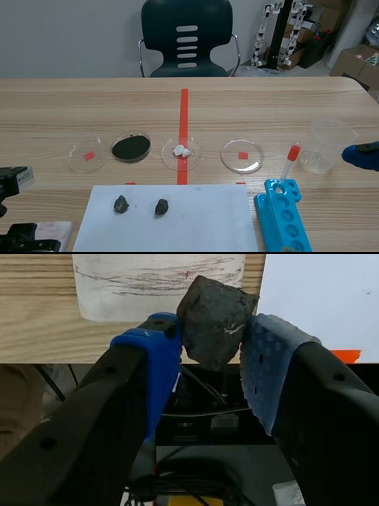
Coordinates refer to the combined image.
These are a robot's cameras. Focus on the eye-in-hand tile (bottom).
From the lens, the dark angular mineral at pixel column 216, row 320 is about 12.4 cm away.
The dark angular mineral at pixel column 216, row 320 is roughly 2.3 cm across.
